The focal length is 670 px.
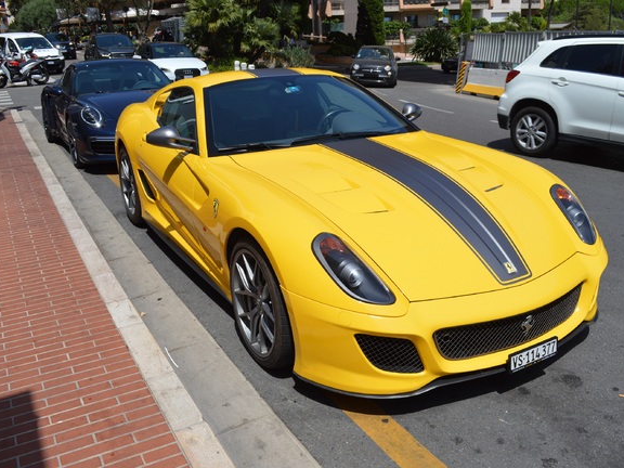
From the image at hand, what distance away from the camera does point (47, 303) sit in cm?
500

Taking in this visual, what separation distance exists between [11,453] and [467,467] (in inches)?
85.5

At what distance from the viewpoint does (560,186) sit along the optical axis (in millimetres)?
4231

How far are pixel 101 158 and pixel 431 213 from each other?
659 centimetres

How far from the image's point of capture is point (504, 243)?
3.52 m

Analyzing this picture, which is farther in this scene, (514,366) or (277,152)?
(277,152)

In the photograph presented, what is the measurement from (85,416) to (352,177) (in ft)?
6.60

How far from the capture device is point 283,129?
4757 mm

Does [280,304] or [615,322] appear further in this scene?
[615,322]

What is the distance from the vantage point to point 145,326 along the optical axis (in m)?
4.54

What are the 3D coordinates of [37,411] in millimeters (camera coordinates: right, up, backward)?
(-1466, -946, -3577)

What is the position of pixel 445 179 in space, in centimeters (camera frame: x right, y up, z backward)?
(81, 33, -402)

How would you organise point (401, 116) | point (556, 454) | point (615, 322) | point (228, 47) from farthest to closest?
1. point (228, 47)
2. point (401, 116)
3. point (615, 322)
4. point (556, 454)

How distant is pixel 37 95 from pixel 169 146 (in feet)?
63.7

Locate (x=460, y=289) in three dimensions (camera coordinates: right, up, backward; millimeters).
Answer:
(724, -271, -3226)

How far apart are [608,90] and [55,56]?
28.1 meters

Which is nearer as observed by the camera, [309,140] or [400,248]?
[400,248]

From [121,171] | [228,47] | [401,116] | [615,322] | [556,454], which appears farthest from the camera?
[228,47]

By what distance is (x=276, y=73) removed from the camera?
525 cm

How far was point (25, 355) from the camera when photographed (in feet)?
13.8

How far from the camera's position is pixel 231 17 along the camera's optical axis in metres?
29.1

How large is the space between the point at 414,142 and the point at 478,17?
7837cm

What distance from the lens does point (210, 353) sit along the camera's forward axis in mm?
4174
